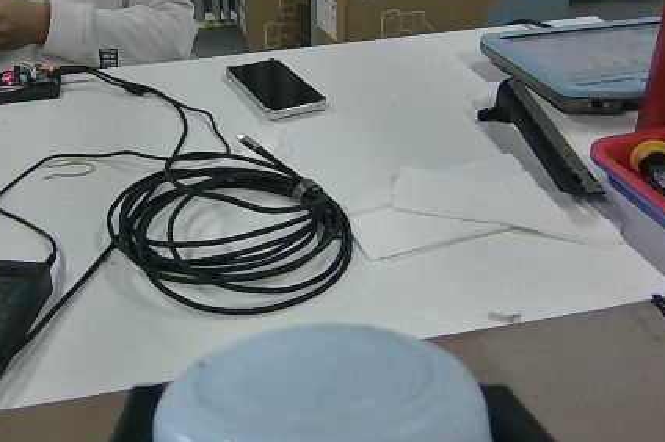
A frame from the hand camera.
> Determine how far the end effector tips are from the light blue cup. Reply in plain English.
Distance from the fingertips to the light blue cup: 5.1 cm.
